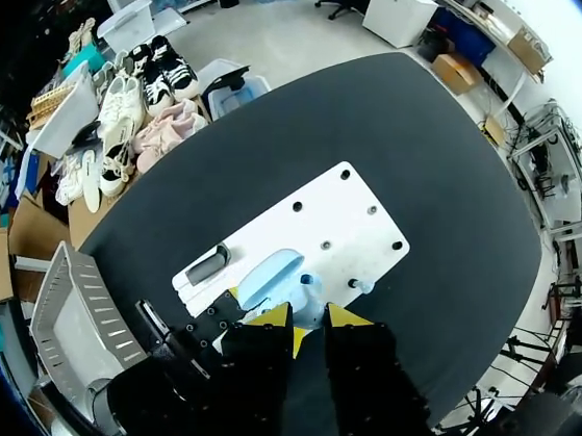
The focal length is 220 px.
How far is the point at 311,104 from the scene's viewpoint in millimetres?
331

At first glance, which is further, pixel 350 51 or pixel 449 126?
pixel 350 51

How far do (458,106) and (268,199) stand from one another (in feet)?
1.585

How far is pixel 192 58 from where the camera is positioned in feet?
4.458

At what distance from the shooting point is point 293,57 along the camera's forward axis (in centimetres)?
133.6

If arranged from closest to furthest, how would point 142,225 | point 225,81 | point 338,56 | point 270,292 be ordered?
point 270,292 → point 142,225 → point 225,81 → point 338,56

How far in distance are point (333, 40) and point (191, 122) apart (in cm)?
167.6

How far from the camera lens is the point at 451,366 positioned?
9.39 inches

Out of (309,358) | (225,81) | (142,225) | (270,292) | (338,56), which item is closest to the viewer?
(270,292)

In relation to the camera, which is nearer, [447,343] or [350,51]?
[447,343]

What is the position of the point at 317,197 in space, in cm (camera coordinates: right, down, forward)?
(3.4, -2.7, 28.7)

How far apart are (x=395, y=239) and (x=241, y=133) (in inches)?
10.85

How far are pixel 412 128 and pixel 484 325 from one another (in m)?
0.401

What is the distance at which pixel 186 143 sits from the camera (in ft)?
1.032

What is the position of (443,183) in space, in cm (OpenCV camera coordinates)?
(25.7, -6.0, 30.6)

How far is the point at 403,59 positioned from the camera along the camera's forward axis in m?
0.378

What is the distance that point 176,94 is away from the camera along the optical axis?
57.5 cm

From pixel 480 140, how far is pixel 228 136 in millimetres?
522

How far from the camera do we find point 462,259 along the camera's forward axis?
0.280m

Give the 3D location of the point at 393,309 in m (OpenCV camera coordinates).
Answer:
(0.140, 0.129, 0.264)

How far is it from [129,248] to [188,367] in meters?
0.253

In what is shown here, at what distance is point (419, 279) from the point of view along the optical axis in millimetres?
273

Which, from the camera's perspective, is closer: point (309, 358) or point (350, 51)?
point (309, 358)
